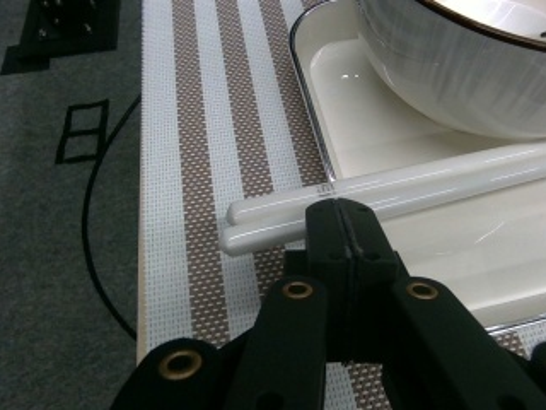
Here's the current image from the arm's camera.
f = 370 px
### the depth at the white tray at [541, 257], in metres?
Relative to the camera, the white tray at [541, 257] sits at a depth of 0.122 metres.

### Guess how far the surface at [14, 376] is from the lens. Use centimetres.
Looking through the camera, the surface at [14, 376] is about 77.5 centimetres away.

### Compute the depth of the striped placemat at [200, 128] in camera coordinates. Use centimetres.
The range from the camera to the striped placemat at [200, 128] is 15.8 centimetres.

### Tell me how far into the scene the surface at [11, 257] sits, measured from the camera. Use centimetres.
From where the picture was taken, the surface at [11, 257] is about 89.5 centimetres away.

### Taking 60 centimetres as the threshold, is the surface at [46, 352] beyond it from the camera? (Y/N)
Y

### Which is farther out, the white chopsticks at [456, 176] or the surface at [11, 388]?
Looking at the white chopsticks at [456, 176] and the surface at [11, 388], the one further back is the surface at [11, 388].

